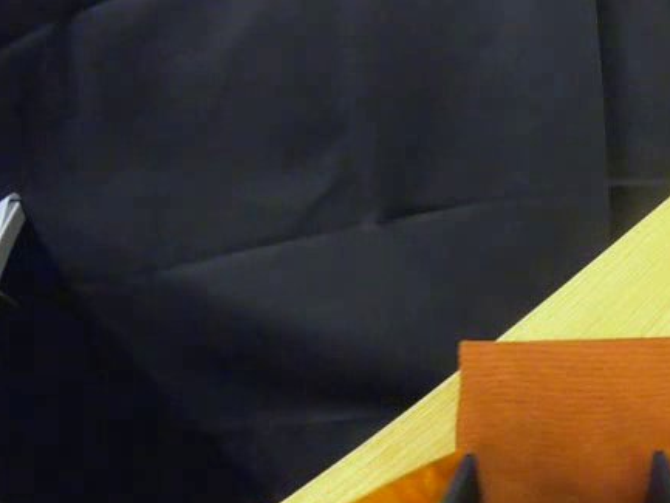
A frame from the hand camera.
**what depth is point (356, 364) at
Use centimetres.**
Approx. 63.6 centimetres

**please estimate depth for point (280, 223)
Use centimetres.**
Approx. 55.1 centimetres

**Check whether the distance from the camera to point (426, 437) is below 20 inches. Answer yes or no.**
Yes

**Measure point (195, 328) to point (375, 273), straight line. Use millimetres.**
Approx. 257 millimetres

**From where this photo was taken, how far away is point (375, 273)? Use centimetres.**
Approx. 57.1 centimetres

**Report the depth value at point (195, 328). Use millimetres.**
Approx. 630 millimetres

